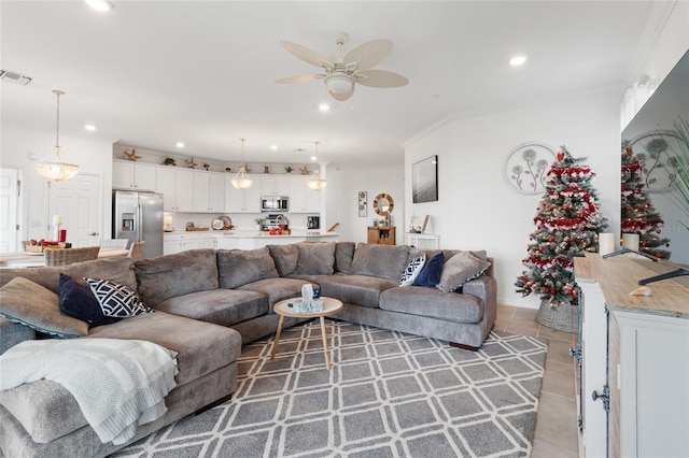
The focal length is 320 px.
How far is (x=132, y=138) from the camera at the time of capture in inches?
237

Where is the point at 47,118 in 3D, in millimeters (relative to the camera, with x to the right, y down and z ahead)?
(-4362, -1623, 4762)

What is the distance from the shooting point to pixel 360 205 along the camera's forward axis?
392 inches

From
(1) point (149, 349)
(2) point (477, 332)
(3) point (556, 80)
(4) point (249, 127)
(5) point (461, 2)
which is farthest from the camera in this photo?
(4) point (249, 127)

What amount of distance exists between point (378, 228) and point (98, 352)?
7.83m

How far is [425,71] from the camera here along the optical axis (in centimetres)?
333

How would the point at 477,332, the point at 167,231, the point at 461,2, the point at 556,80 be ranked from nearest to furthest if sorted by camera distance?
1. the point at 461,2
2. the point at 477,332
3. the point at 556,80
4. the point at 167,231

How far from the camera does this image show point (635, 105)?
9.73 ft

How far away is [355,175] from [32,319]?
8712mm

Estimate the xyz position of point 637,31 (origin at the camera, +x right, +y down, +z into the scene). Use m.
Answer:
(2.38, -1.60, 2.63)

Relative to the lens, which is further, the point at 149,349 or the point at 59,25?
the point at 59,25

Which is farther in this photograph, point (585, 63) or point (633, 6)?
point (585, 63)

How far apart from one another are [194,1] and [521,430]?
11.3 feet

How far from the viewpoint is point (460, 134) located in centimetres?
471

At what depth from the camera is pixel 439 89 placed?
380 cm

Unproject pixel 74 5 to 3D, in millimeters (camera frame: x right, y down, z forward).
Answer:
(-1938, -1605, 2326)

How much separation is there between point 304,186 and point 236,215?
1966mm

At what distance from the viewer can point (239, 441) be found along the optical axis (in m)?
1.75

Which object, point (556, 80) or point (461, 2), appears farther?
point (556, 80)

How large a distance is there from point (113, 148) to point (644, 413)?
8.06 meters

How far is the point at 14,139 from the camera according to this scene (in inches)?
196

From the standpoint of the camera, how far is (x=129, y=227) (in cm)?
618

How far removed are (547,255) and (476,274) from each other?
949 millimetres
